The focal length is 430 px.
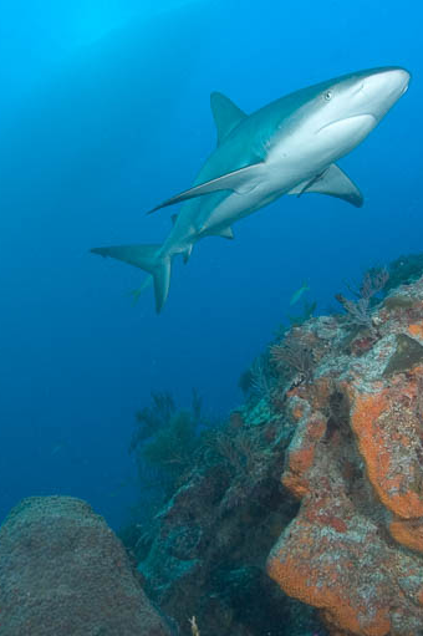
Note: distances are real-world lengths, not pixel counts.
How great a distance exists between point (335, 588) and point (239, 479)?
161 centimetres

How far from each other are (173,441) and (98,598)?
28.1 ft

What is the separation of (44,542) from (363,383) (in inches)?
109

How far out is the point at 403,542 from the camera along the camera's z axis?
11.0 feet

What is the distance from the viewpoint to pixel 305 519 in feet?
12.3

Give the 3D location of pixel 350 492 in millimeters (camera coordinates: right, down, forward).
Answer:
(1215, 1459, 3796)

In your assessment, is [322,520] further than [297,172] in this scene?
No

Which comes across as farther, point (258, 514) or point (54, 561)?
point (258, 514)

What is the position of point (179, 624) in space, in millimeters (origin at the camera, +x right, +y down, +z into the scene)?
(-279, 3021, 4750)

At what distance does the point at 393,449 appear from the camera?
3.31m

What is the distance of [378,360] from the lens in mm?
3567

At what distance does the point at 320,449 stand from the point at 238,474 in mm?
1341

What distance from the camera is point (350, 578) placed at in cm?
349

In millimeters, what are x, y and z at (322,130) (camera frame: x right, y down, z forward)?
(1234, -2079, 4391)

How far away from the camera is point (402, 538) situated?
3.34 m

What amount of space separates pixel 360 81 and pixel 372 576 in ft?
14.1

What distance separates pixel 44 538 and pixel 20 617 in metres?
0.56

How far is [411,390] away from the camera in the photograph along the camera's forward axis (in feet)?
11.1

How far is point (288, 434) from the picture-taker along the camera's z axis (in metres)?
4.70

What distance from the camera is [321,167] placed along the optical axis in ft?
17.3

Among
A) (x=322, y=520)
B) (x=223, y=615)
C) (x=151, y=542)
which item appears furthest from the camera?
(x=151, y=542)

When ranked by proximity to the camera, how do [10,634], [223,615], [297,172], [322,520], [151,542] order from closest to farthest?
[10,634]
[322,520]
[223,615]
[297,172]
[151,542]
